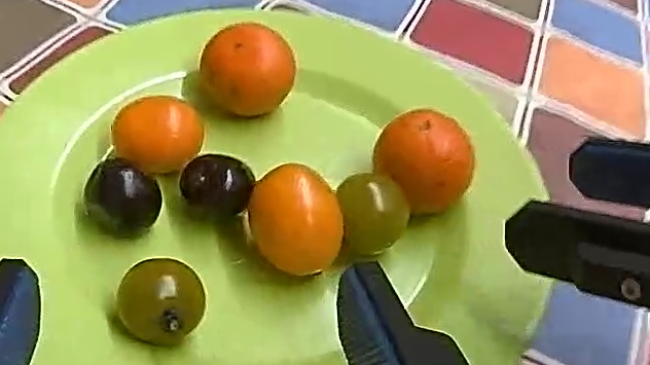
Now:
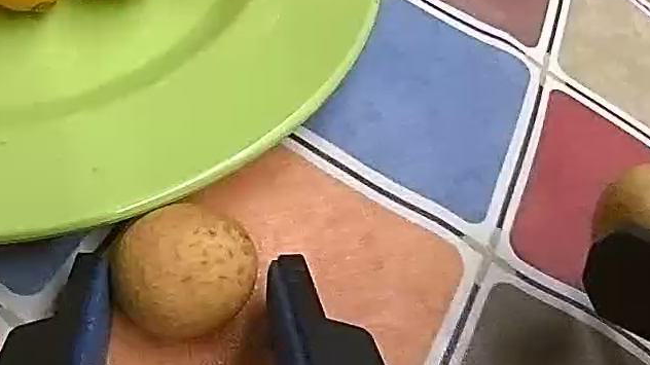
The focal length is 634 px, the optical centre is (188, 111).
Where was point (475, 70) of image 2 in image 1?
hidden
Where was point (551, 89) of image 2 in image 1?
out of view
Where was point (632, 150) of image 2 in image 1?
out of view
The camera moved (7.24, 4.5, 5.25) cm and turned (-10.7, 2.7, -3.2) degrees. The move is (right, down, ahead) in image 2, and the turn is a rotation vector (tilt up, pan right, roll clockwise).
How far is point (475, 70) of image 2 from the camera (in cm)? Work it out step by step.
Match in image 1: hidden, so can't triangulate
Estimated depth ~ 17.7 cm
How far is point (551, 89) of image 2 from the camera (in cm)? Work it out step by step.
Match in image 1: out of view, so can't triangulate
Estimated depth ~ 17.5 cm
